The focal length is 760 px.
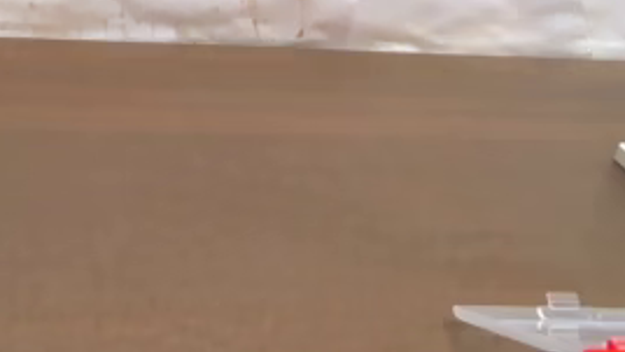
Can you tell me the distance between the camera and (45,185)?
0.40 metres

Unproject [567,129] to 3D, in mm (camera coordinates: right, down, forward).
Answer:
(178, -35, 604)

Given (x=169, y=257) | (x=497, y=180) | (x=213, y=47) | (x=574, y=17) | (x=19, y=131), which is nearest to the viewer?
(x=169, y=257)

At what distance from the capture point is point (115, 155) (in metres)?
0.44

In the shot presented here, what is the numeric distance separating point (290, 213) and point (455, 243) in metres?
0.09

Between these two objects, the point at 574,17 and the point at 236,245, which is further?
the point at 574,17

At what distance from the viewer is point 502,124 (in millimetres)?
586

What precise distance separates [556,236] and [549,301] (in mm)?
64

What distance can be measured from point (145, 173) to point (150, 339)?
129mm

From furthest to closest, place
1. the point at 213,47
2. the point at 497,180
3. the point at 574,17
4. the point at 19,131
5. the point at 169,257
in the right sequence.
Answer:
the point at 574,17, the point at 213,47, the point at 497,180, the point at 19,131, the point at 169,257

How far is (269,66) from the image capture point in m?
0.59

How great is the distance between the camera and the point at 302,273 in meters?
0.39

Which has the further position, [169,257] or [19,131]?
[19,131]

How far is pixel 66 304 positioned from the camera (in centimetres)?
33.3

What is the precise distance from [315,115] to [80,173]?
18.6cm

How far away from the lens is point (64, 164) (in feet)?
1.39

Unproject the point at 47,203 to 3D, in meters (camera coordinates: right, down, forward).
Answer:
(-0.141, 0.016, 0.389)

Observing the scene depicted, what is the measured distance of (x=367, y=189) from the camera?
47.2 cm

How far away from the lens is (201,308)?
0.35 meters

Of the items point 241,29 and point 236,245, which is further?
point 241,29

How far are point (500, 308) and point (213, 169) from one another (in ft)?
0.56

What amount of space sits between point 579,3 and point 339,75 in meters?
0.24

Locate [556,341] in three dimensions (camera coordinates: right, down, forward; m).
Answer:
(0.107, 0.075, 0.389)
